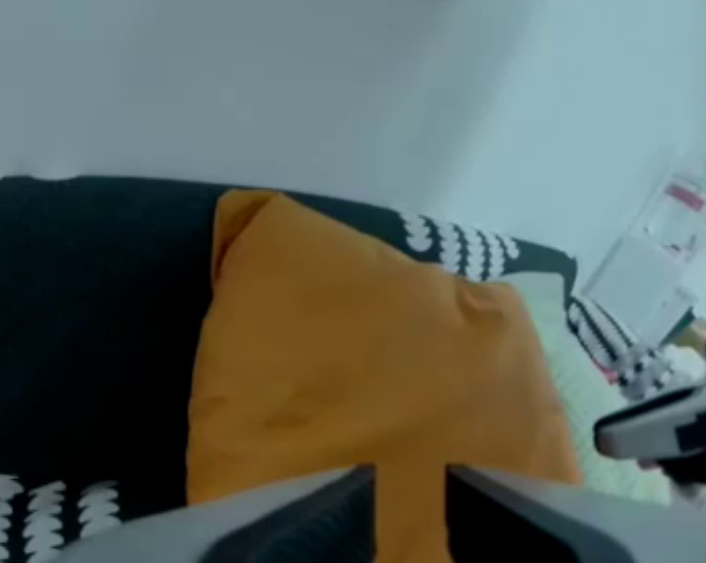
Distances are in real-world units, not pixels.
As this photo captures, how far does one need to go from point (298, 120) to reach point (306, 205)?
88 mm

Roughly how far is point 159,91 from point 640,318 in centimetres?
156.7

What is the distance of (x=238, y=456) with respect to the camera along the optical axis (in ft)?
0.53

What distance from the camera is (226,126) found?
276 millimetres

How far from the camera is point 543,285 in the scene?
53.9 cm

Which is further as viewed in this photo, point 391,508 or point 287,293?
point 287,293

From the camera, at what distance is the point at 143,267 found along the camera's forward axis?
24.4 cm

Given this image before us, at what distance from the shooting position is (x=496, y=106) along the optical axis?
40.1 centimetres

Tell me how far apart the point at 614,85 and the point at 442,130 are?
1.628ft

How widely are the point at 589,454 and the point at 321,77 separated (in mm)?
518

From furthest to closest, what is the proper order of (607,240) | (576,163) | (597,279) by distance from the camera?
(597,279), (607,240), (576,163)

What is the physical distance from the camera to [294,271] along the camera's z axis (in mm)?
235

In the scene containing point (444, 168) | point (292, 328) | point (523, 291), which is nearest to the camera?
point (292, 328)

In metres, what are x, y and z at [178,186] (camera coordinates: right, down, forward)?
(-0.160, -0.088, 0.270)

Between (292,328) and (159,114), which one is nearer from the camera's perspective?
(292,328)

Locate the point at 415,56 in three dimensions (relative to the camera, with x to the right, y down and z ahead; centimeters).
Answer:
(6.3, -25.6, 31.2)

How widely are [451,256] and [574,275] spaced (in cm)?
64.1

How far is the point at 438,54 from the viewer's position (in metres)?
0.32

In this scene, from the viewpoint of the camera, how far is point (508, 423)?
8.34 inches

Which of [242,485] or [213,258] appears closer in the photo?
[242,485]

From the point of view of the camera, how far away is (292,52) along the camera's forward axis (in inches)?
10.29

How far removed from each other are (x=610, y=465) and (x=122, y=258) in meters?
0.56

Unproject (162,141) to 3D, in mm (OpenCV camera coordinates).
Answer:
(-171, -127, 254)
